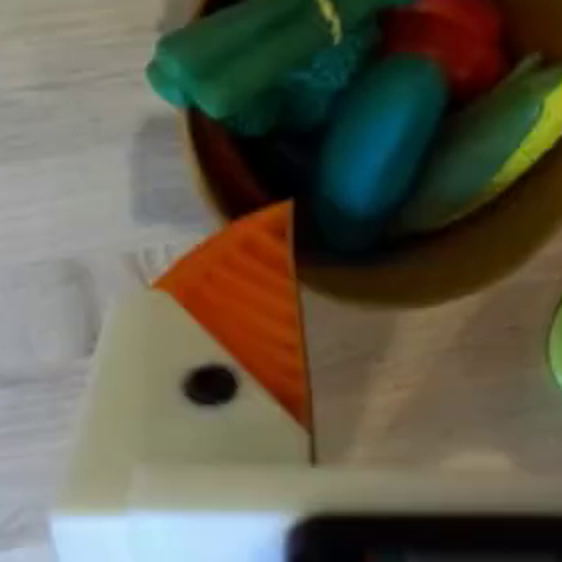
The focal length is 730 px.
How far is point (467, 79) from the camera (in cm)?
25.8
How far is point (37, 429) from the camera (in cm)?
32.8
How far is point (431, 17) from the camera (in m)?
0.25
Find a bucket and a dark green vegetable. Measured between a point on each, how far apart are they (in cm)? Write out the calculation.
Bucket: at (559, 155), depth ≈ 25.1 cm
Dark green vegetable: at (377, 145), depth ≈ 23.2 cm
Difference across the image ≈ 6.4 cm
Depth difference = 25.1 - 23.2 = 1.9 cm
Total distance = √(difference across the image² + depth difference²) = √(6.4² + 1.9²) = 6.7 cm
